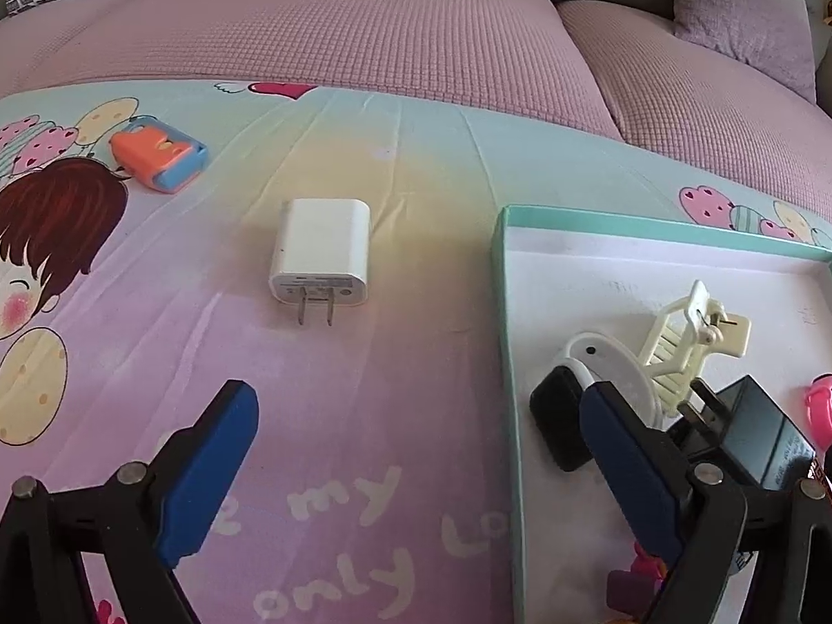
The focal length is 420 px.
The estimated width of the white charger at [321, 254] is 41 mm.
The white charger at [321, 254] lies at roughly 175 mm from the camera.
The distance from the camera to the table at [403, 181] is 235 mm.
